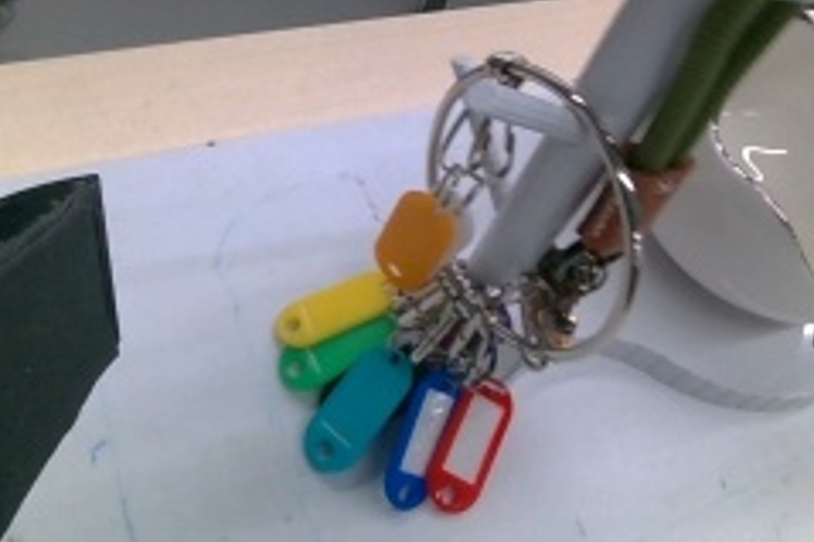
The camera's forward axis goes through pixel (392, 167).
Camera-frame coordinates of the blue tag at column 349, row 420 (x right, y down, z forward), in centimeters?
(-1.5, 8.8, 25.6)
